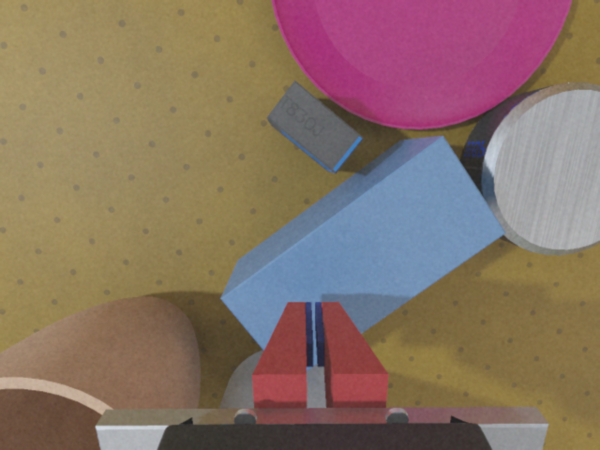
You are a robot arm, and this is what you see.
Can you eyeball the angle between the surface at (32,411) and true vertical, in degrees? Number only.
7
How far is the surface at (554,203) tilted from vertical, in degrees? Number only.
90
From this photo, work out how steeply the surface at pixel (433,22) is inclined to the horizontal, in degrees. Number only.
0
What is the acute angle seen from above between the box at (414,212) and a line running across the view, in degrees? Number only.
37
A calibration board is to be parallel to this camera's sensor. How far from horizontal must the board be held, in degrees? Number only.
11
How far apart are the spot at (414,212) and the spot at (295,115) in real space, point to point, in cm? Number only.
6.4
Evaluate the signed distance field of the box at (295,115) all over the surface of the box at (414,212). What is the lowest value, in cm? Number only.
1.2
